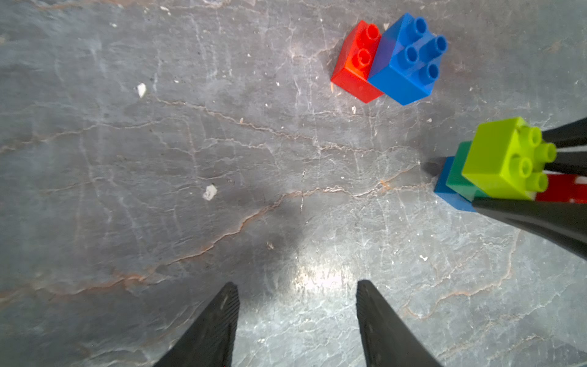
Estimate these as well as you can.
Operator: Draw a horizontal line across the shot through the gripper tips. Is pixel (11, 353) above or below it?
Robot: In the shot, pixel (11, 353) is below the gripper tips.
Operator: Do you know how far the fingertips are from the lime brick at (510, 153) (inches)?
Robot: 5.3 in from the fingertips.
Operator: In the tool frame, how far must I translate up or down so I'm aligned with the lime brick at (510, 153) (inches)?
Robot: Shift 1.9 in up.
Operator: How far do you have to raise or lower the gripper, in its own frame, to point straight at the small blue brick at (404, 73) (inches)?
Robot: Move the gripper 3.4 in up.
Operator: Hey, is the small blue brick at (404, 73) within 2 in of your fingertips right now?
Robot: No
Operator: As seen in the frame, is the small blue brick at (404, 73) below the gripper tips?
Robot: No.
